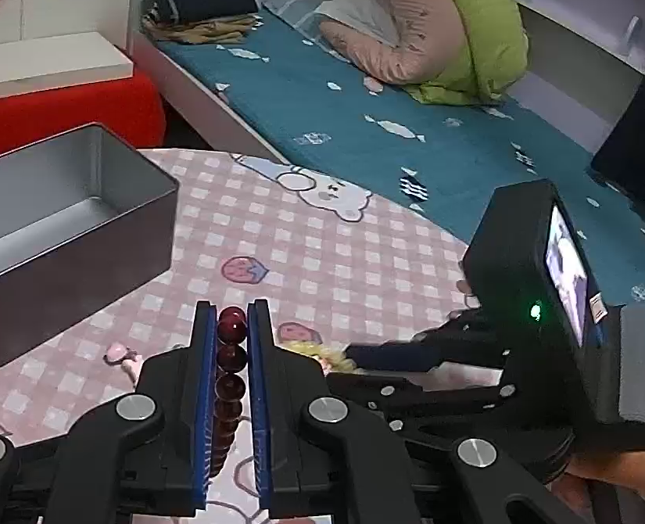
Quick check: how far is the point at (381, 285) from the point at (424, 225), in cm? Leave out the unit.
10.2
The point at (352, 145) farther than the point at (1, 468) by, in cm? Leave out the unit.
106.8
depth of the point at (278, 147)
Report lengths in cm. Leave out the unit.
105.8
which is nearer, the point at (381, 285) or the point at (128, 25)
point at (381, 285)
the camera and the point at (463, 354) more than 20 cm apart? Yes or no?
Yes.
